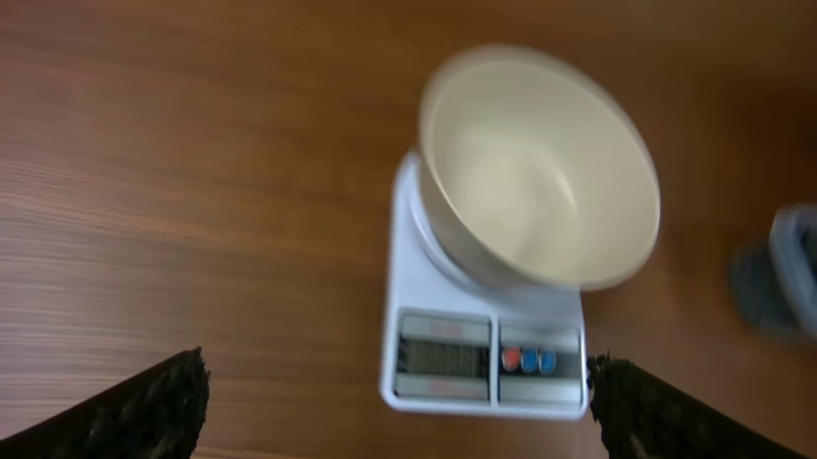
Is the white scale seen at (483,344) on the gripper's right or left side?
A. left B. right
B. right
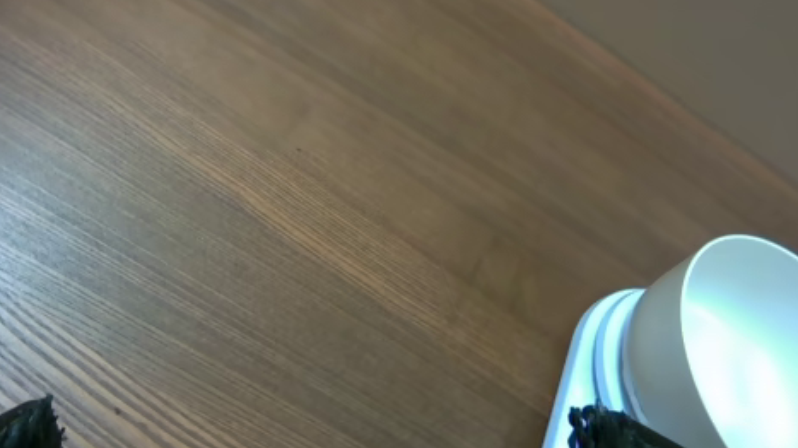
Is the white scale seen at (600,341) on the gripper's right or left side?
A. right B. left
A. right
